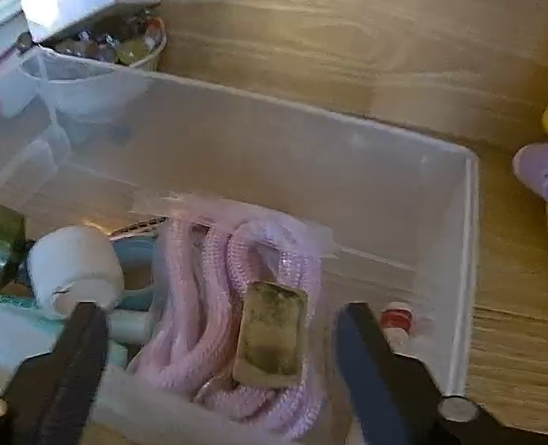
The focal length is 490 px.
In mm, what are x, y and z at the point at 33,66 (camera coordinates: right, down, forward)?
(-143, -93, 258)

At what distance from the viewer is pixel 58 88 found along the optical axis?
276 millimetres

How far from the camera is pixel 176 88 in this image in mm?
245

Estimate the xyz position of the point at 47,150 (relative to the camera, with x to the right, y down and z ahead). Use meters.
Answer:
(-0.146, -0.046, 0.290)

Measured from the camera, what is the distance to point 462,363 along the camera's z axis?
0.141 metres

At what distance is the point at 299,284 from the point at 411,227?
77mm

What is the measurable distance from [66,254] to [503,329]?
0.218 meters

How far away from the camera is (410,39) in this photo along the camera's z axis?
1.039ft

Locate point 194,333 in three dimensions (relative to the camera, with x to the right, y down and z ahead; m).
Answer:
(-0.030, 0.044, 0.186)

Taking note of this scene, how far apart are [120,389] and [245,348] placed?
0.172 ft

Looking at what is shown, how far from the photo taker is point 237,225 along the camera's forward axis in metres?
0.228

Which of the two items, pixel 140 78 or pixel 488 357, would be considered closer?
pixel 488 357

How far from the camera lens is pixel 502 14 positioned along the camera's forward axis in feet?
0.930

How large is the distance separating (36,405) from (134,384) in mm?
59

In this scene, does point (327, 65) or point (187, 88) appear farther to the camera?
point (327, 65)

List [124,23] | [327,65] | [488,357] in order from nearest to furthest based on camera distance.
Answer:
[488,357] < [124,23] < [327,65]

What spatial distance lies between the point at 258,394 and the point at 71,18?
0.258 m

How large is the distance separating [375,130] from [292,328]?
10.4 centimetres

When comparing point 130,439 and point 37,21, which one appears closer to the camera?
point 130,439

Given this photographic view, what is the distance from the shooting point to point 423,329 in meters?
0.201

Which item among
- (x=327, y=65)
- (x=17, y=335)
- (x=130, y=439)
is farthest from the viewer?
(x=327, y=65)

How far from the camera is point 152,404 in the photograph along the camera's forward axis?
0.430ft

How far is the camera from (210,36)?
0.350 metres
